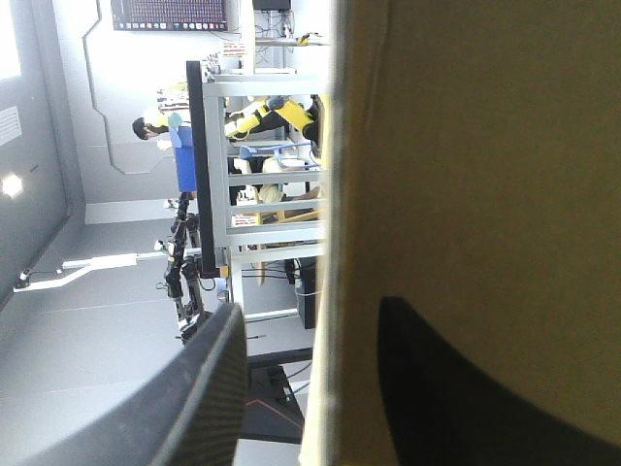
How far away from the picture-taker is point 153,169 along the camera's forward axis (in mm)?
5282

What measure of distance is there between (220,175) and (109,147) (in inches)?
148.16

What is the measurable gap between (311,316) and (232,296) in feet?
2.04

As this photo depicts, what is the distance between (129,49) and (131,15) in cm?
33.7

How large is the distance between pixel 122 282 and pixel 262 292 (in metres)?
1.34

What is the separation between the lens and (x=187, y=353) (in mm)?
90

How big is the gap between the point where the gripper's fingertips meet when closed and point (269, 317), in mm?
2807

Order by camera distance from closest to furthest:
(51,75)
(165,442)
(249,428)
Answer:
(165,442), (249,428), (51,75)

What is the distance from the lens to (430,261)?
0.483ft

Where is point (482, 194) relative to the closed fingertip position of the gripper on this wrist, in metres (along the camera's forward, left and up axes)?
(0.027, -0.052, 0.036)

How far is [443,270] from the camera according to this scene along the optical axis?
149 mm

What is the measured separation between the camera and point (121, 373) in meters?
3.08

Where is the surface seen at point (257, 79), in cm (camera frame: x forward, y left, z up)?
(180.9, 18.4, 49.0)

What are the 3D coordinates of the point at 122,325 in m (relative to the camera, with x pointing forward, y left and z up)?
(3.459, 1.315, -0.836)

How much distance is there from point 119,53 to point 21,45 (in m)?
0.87

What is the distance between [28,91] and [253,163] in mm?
2407

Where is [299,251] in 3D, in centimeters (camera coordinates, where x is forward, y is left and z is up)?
(205.8, 3.1, -18.4)

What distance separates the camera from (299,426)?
1.70 meters

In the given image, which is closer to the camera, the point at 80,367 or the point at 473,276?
the point at 473,276

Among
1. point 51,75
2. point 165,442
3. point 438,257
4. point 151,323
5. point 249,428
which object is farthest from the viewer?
point 51,75

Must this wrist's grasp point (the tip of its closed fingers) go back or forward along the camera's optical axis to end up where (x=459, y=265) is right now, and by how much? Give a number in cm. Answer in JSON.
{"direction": "forward", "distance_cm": 3.0}

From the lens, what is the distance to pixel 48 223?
15.495 ft

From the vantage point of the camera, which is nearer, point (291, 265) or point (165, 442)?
point (165, 442)

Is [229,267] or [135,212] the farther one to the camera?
[135,212]

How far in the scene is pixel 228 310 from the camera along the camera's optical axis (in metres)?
0.11

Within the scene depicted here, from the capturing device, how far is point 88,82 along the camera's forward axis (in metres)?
4.93

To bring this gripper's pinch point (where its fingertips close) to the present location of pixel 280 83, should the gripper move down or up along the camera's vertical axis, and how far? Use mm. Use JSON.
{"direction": "up", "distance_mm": 498}
